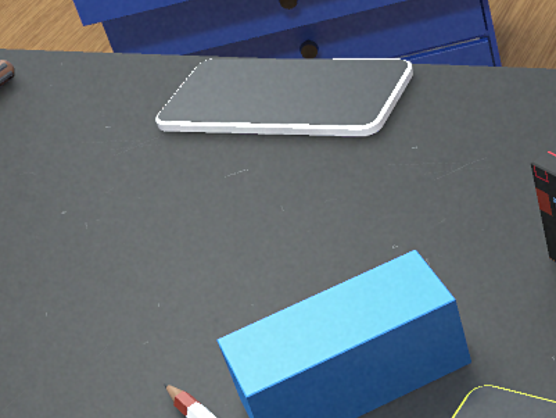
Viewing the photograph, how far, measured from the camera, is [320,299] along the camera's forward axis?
2.122ft

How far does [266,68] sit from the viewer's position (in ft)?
2.973

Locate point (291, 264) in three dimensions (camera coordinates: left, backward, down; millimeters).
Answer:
(-8, -743, 30)

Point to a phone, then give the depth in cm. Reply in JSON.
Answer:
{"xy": [287, 97], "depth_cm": 86.9}

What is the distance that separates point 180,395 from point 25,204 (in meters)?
0.244

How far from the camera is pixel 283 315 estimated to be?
2.115 ft

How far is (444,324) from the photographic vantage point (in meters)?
0.625

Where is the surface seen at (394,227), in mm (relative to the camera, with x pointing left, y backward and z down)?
(-64, -745, 10)

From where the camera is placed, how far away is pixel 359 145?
0.818 metres

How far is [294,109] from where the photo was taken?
0.856 m

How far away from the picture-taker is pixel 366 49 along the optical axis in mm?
1956

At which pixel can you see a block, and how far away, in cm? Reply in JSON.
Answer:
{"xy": [345, 352], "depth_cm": 61.4}

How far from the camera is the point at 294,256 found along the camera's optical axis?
74.8cm
